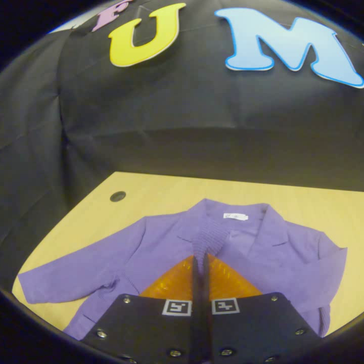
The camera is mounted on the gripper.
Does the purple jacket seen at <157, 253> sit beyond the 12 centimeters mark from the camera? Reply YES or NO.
YES

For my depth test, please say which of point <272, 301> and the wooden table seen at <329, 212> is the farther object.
the wooden table seen at <329, 212>

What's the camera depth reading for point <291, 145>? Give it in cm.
33.4 centimeters

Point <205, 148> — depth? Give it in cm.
44.2 centimeters

